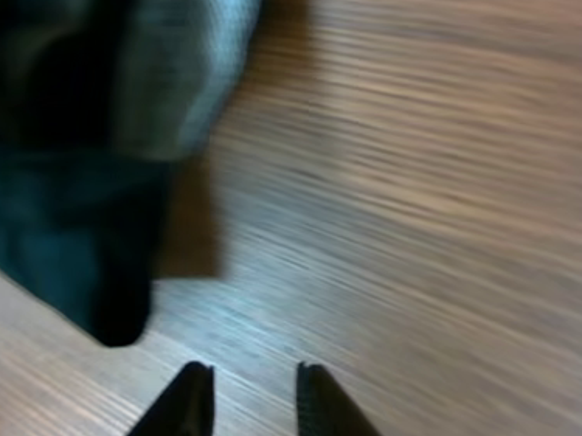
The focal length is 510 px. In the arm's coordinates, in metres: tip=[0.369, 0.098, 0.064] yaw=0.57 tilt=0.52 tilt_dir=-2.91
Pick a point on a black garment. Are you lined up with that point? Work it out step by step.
Black garment: at (39, 55)
Spot straight below the gripper: (367, 260)
Gap right in the picture ≈ -0.113 m
Gap up in the picture ≈ 0.061 m
Picture right, in the arm's axes = (cos(yaw), sin(yaw)) = (cos(0.57), sin(0.57)) = (0.842, 0.540)
Picture up, in the arm's axes = (-sin(yaw), cos(yaw)) = (-0.540, 0.842)
Move = gap right × picture right + gap up × picture up = -0.113 × (0.842, 0.540) + 0.061 × (-0.540, 0.842) = (-0.128, -0.010) m
Goal = tip + move = (0.369, 0.098) + (-0.128, -0.010) = (0.241, 0.088) m
Distance to move = √((-0.128)² + (-0.010)²) = 0.128 m
Lined up (within 0.02 m)? 0.128 ≥ 0.02, so no
